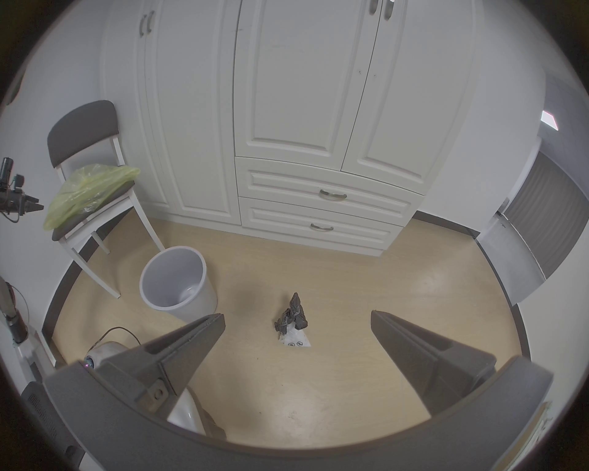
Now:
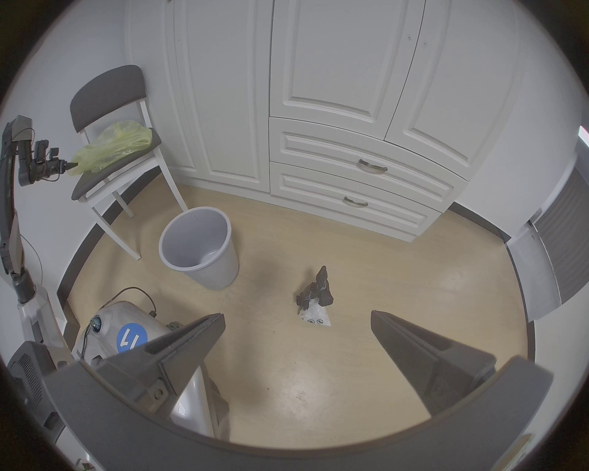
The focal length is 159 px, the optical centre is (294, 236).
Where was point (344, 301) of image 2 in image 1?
[321, 321]
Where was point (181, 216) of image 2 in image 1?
[158, 256]
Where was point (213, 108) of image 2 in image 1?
[182, 148]
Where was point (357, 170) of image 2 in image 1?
[319, 199]
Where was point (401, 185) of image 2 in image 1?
[361, 208]
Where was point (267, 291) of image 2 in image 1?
[247, 320]
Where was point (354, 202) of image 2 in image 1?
[320, 227]
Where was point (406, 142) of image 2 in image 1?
[361, 170]
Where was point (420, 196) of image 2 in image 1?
[380, 215]
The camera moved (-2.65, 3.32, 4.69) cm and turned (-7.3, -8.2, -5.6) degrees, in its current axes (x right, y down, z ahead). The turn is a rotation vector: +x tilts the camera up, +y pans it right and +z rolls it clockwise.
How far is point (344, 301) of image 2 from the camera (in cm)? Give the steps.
Match in image 1: (321, 321)
Lens distortion: too large to triangulate
Depth ≈ 57.1 cm
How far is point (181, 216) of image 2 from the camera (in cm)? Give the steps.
Match in image 1: (158, 256)
Lens distortion: too large to triangulate
Depth ≈ 44.8 cm
